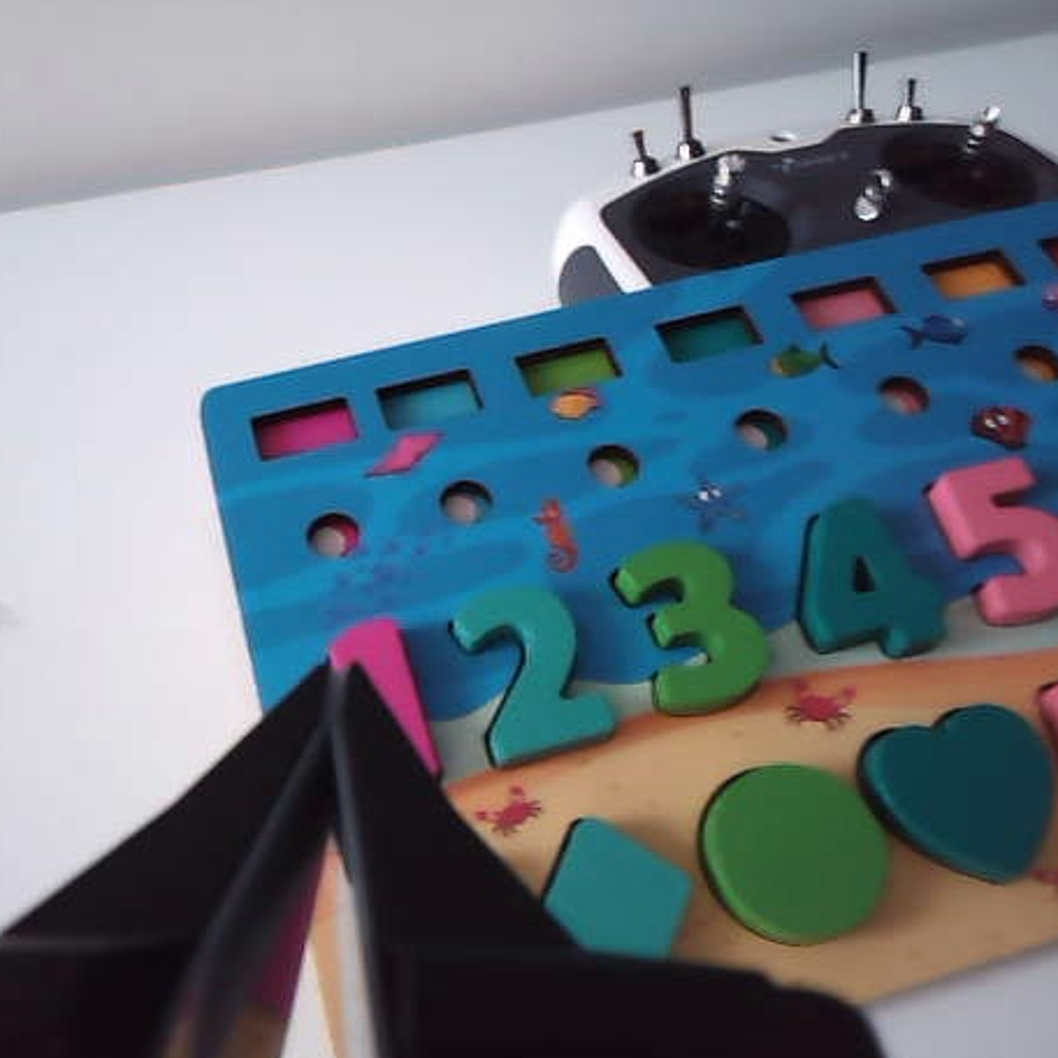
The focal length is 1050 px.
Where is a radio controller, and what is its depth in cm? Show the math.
Location: (815, 200)
Edge pixels: (569, 209), (996, 117)
Apparent span = √((996 − 569)² + (209 − 117)²) = 437 px
Physical span ≈ 16.0 cm
Distance from the camera = focal length × physical span / apparent span = 1050 × 16.0 / 437 = 38.4 cm
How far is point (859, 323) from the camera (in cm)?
30.4
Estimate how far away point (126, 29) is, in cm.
51.0
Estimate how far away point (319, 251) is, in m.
0.503
